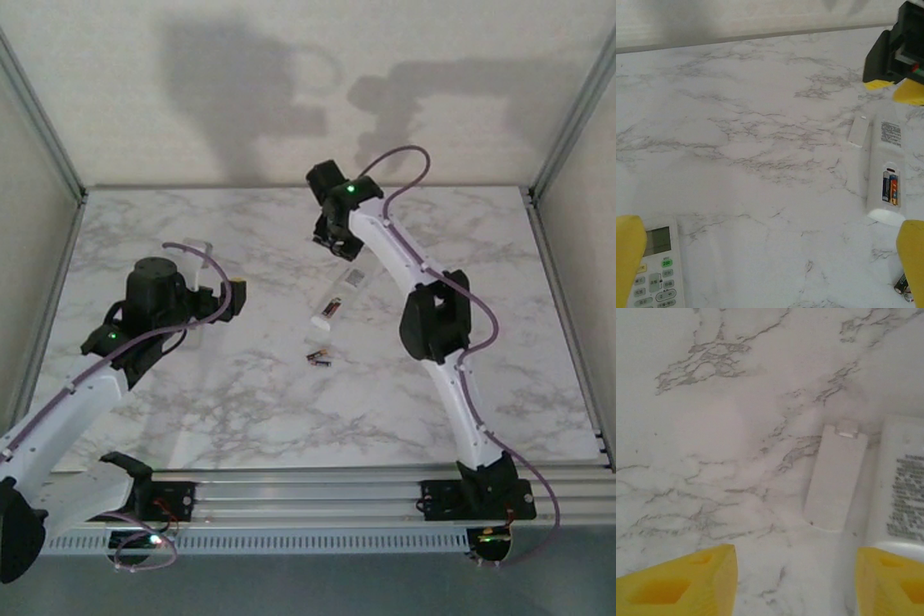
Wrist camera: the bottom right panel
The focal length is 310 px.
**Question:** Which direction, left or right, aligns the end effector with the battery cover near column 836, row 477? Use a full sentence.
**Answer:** The battery cover near column 836, row 477 lies to the gripper's right.

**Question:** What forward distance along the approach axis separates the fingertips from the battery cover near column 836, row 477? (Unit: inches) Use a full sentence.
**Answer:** Looking down the gripper's axis, the fingertips are behind the battery cover near column 836, row 477 by 3.3 in.

